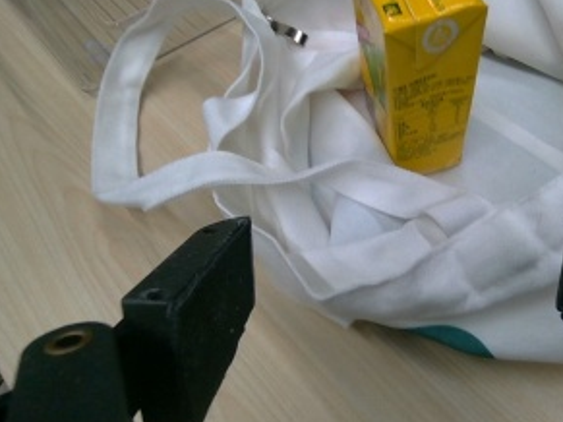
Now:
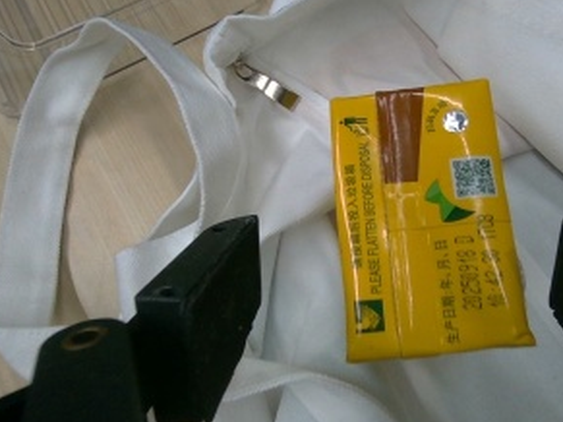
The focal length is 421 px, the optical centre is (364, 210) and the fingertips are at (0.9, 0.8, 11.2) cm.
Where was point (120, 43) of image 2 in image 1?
[173, 22]
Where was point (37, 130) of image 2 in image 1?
[113, 89]
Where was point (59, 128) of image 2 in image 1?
[127, 89]
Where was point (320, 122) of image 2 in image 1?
[326, 46]
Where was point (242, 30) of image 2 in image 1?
out of view
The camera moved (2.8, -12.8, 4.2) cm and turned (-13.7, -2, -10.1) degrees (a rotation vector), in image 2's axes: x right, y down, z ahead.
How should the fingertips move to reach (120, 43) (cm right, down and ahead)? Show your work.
Match in image 1: (173, 22)
Lens distortion: small
With the camera's turn undone = (173, 22) rotated by (13.7, 2, 10.1) degrees = (211, -148)
Parallax in y = -148 - 43 = -191 px
Pixels from centre = -148 - 210 = -358 px
Depth = (focal length · move down - pixels from centre · move ahead) / parallax = (421 · (-12.8) - (-358) · 4.2) / (-191) = (-5388.8 - (-1503.6)) / (-191) = -3885.2 / (-191) = 20.3 cm
Right of the camera = (x - centre x) · depth / focal length = (120 - 364) · 20.3 / 421 = -11.8 cm
Down from the camera = (y - centre y) · depth / focal length = (43 - 210) · 20.3 / 421 = -8.1 cm
From the fingertips = (right, down, depth) - fingertips = (-11.8, -8.1, 20.3) - (0.9, 0.8, 11.2) = (-12.7, -8.9, 9.1) cm
Would the fingertips close on that exact spot? no
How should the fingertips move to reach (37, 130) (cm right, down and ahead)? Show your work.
Match in image 1: (113, 89)
Lens distortion: small
With the camera's turn undone = (113, 89) rotated by (13.7, 2, 10.1) degrees = (141, -74)
Parallax in y = -74 - 130 = -204 px
Pixels from centre = -74 - 210 = -284 px
Depth = (focal length · move down - pixels from centre · move ahead) / parallax = (421 · (-12.8) - (-284) · 4.2) / (-204) = (-5388.8 - (-1192.8)) / (-204) = -4196 / (-204) = 20.6 cm
Right of the camera ≈ -16.2 cm
Down from the camera ≈ -3.9 cm
From the fingertips = (right, down, depth) - fingertips = (-16.2, -3.9, 20.6) - (0.9, 0.8, 11.2) = (-17.1, -4.7, 9.4) cm
Would the fingertips close on that exact spot? no
